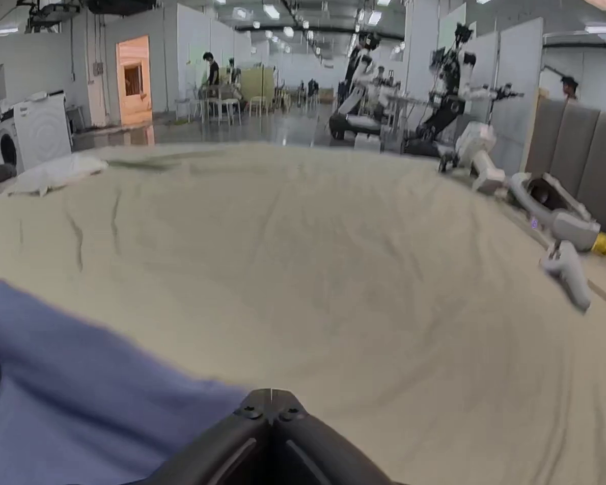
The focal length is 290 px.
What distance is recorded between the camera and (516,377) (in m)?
0.202

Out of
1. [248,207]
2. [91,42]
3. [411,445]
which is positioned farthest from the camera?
[91,42]

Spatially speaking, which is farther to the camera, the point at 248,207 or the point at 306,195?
the point at 306,195

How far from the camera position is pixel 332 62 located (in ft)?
19.932

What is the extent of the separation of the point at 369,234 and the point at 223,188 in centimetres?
28.8

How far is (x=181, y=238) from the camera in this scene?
13.99 inches

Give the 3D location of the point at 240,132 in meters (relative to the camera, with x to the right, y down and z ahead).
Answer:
(-0.923, -1.693, 4.170)

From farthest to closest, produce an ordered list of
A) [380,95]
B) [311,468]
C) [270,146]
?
[380,95] → [270,146] → [311,468]

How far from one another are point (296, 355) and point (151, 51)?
7.760 m

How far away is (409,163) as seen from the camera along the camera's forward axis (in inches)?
34.63

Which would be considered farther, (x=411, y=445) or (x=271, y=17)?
(x=271, y=17)

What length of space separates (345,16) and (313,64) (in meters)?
1.581

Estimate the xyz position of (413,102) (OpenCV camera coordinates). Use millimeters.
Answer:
(1445, -1809, 3312)

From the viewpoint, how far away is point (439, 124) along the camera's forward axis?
7.734ft

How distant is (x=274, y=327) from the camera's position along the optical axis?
24.1 cm

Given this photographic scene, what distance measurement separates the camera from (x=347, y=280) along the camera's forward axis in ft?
1.013

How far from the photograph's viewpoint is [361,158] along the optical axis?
33.72 inches

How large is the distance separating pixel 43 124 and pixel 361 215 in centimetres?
277.6

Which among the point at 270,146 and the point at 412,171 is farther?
the point at 270,146

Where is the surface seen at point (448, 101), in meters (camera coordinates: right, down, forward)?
(1.317, -1.270, 2.219)

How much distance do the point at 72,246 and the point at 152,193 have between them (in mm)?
203

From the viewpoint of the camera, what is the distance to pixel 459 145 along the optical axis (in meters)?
0.774

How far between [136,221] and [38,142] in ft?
8.223
